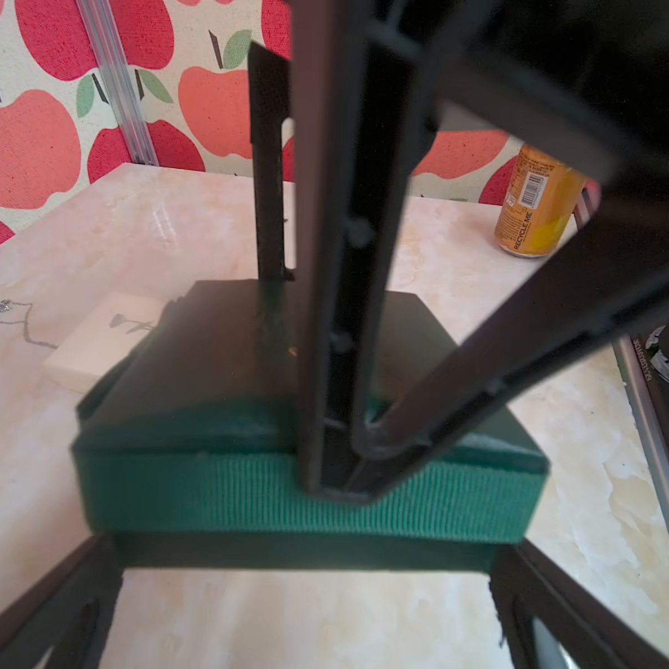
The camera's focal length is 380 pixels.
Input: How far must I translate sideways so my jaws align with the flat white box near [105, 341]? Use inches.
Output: 6.7 in left
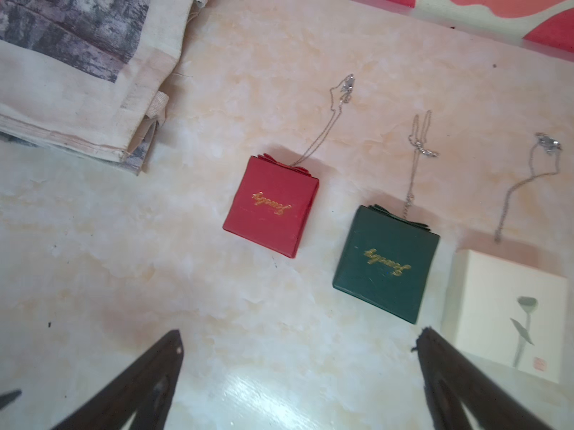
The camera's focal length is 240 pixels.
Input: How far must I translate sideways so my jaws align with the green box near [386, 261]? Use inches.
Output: 3.5 in right
